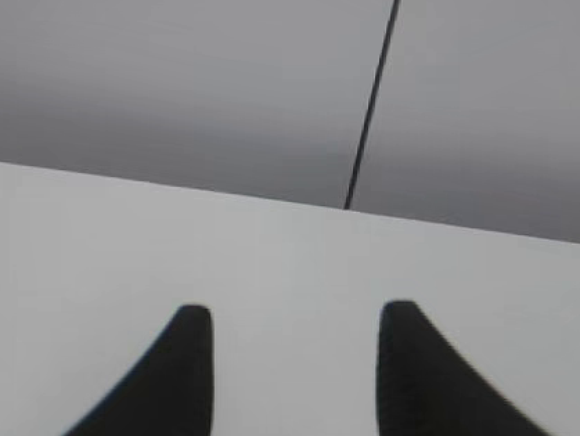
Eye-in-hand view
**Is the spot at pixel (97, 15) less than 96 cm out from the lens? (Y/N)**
Y

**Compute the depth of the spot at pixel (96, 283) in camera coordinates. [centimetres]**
46.2 cm

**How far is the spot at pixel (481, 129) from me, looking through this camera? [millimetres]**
570 mm

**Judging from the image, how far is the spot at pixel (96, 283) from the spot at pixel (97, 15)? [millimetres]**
208 mm

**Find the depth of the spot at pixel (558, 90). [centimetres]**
55.2 cm

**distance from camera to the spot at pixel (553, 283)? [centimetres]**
51.5 cm

